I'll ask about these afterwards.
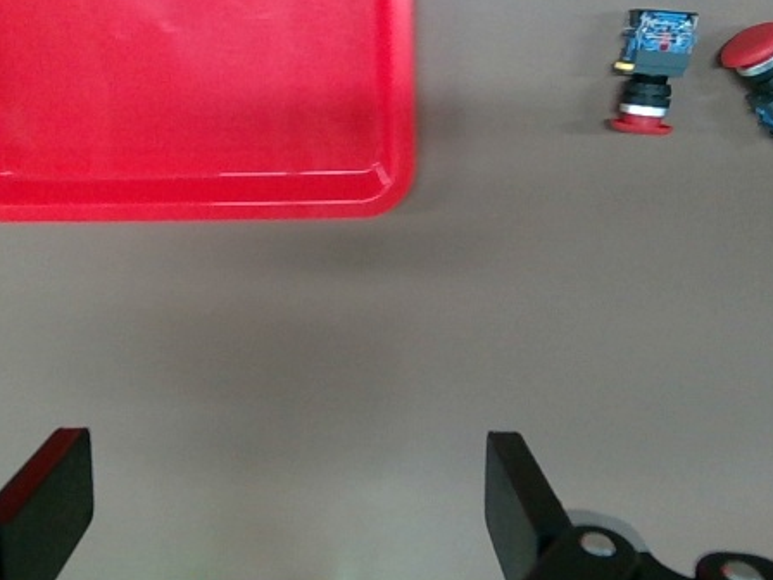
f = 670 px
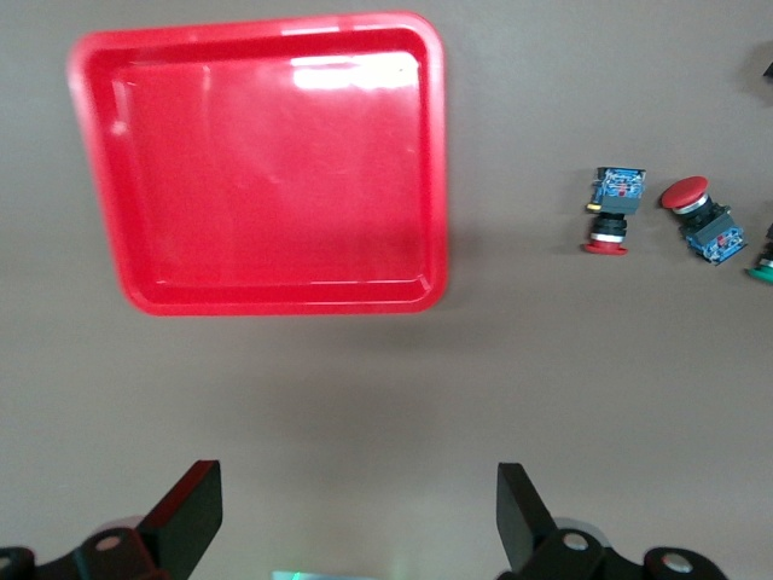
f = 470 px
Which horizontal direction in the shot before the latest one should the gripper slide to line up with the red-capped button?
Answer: right
